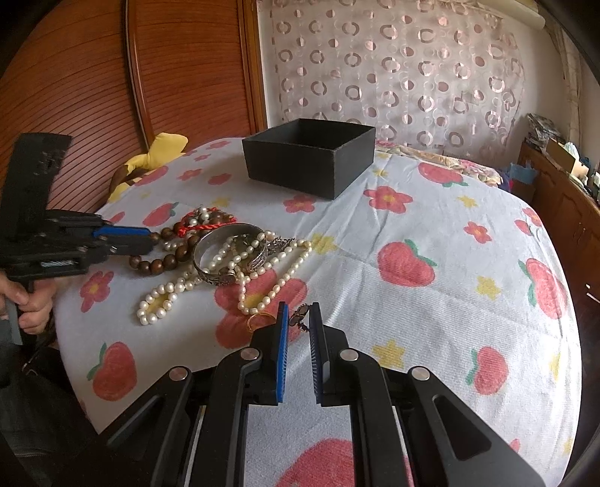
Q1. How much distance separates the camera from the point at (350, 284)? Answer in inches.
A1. Depth: 6.2 in.

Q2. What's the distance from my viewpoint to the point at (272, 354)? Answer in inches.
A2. Somewhere near 3.2 in.

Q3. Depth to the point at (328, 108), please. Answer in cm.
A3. Estimated at 183.8 cm.

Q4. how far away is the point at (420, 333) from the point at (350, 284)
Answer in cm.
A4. They're about 6.0 cm apart.

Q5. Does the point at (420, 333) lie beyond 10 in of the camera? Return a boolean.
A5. false

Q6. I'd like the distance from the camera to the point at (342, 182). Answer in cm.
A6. 23.8 cm, roughly.

